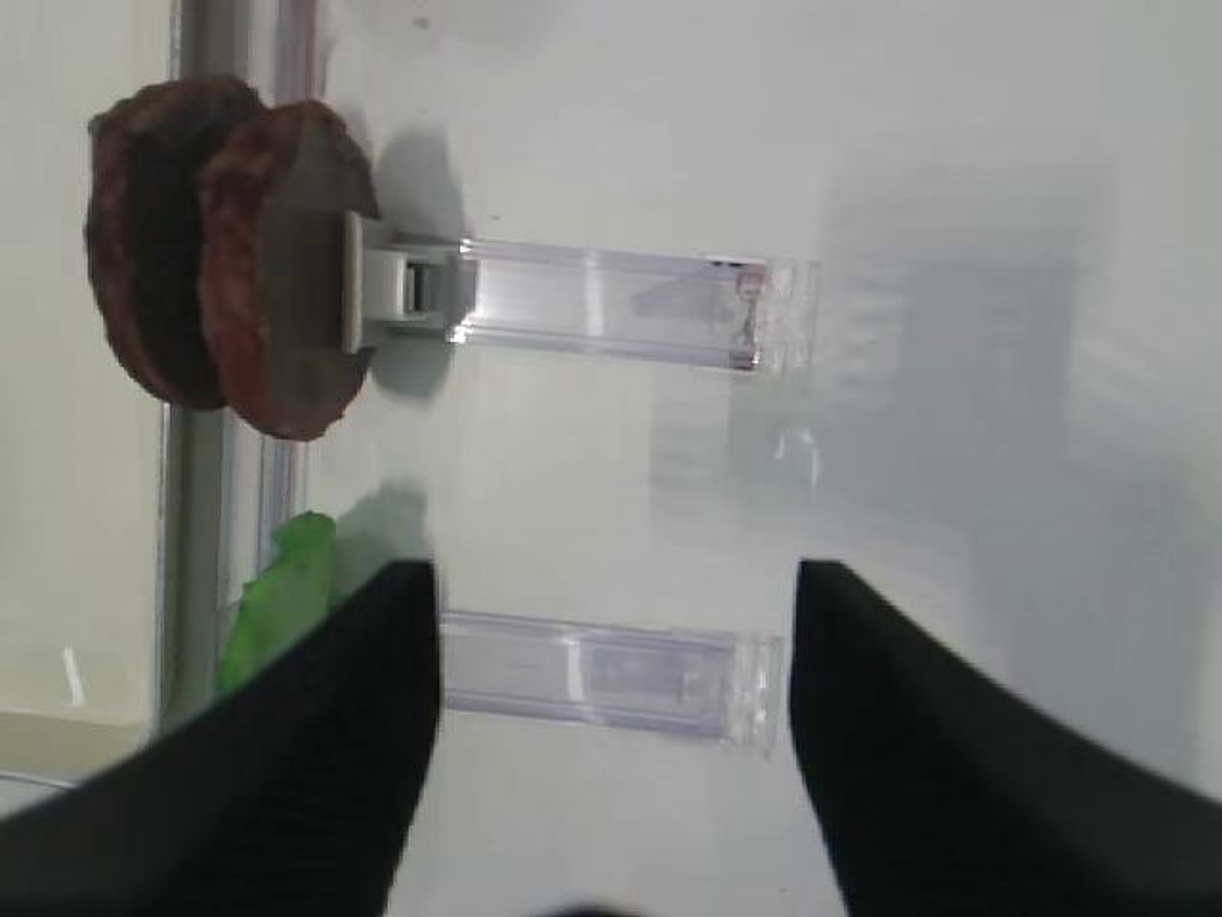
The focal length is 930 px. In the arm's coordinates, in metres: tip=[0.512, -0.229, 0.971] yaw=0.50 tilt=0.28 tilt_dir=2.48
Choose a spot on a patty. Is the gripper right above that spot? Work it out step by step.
Patty: pixel (163, 132)
Going straight down, the gripper lands at: (676, 439)
Gap right in the picture ≈ -0.119 m
Gap up in the picture ≈ 0.083 m
Picture right, in the arm's axes = (cos(yaw), sin(yaw)) = (cos(0.50), sin(0.50)) = (0.878, 0.479)
Picture up, in the arm's axes = (-sin(yaw), cos(yaw)) = (-0.479, 0.878)
Move = gap right × picture right + gap up × picture up = -0.119 × (0.878, 0.479) + 0.083 × (-0.479, 0.878) = (-0.144, 0.016) m
Goal = tip + move = (0.512, -0.229) + (-0.144, 0.016) = (0.368, -0.213) m
Length of the move = √((-0.144)² + 0.016²) = 0.145 m
Lined up (within 0.02 m)? 0.145 ≥ 0.02, so no
